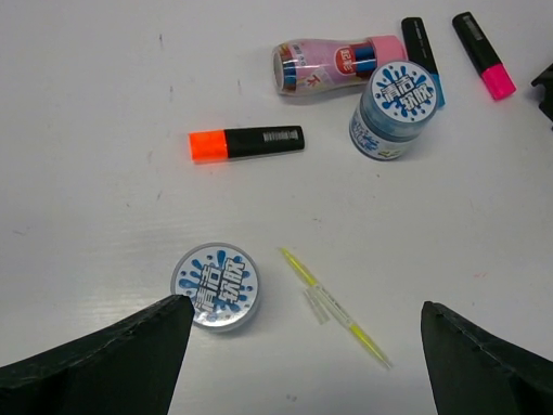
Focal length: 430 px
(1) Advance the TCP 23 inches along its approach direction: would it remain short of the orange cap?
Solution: No.
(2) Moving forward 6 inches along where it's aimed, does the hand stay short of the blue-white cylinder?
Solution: Yes.
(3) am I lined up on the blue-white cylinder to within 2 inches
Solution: No.
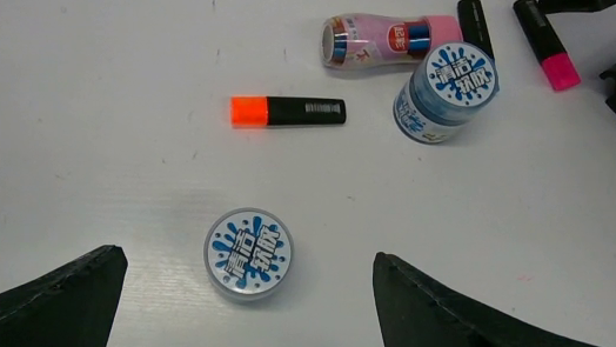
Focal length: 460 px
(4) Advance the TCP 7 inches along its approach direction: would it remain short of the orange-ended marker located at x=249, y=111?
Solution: Yes.
